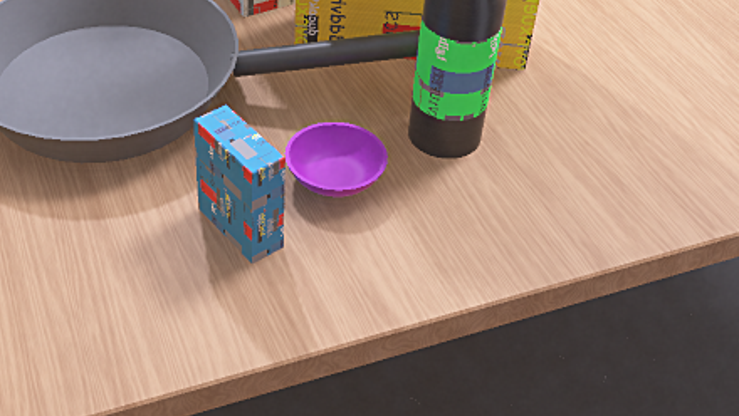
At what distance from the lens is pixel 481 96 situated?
805 mm

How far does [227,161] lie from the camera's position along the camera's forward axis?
0.701 metres

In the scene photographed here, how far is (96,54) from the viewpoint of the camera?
35.55 inches

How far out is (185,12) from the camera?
0.919m

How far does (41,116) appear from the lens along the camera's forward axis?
0.836 metres

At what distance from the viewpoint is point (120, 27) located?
0.935 metres

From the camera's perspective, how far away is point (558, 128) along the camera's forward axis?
0.878 meters

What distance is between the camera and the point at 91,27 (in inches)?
36.69

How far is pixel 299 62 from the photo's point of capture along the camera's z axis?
84.5 cm
